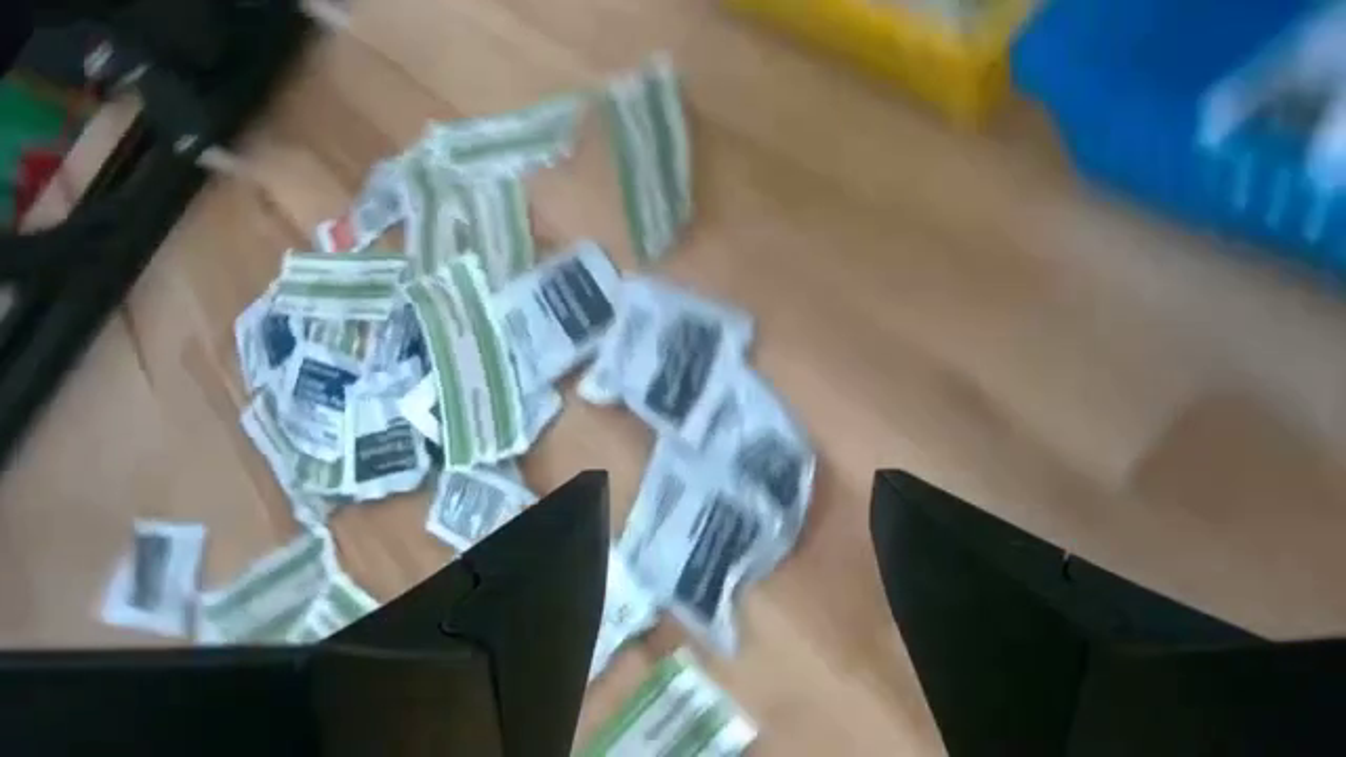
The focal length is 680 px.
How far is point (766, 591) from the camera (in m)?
0.206
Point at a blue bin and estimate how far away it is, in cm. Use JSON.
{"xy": [1086, 43], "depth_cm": 15.4}
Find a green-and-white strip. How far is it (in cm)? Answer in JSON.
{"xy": [646, 118], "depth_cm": 26.8}
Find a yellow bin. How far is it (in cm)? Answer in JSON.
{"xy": [947, 62], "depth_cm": 16.9}
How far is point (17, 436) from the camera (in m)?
0.430
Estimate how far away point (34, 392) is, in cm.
42.2
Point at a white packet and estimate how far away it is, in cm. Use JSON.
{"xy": [152, 587], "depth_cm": 33.1}
